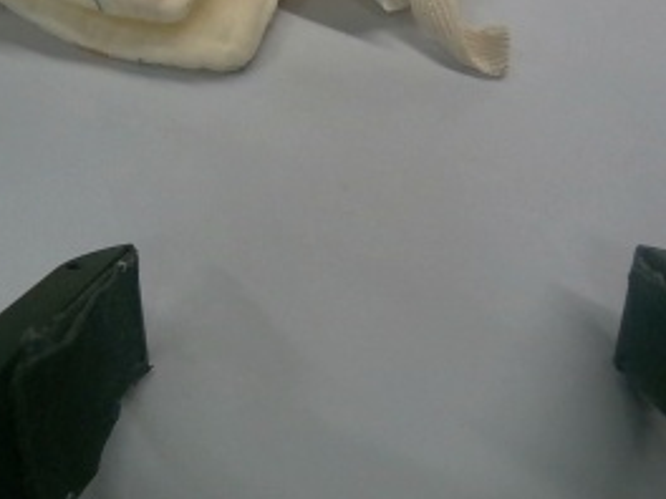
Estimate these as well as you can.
1. What distance separates the woven strap near (452, 36) from the camera? [m]
0.131
2. How much further away from here is the spot at (122, 165) than the spot at (66, 316)? [m]
0.042
3. For this image, determine the depth of the spot at (536, 412). [m]
0.097
4. In three-dimensional space, how far apart are the woven strap near (452, 36) and the spot at (66, 316)? [m]
0.108
5. what is distance of the spot at (591, 104) to the camera
[m]
0.129
6. Guess how far the spot at (185, 273) is from the lens. [m]
0.099
7. Can you tell how far the spot at (556, 422) is from the camera? [m]
0.096
